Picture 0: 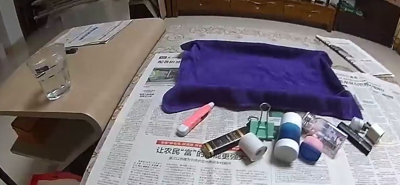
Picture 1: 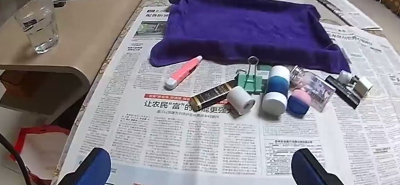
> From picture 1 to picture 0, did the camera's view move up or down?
up
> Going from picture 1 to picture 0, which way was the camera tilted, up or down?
up
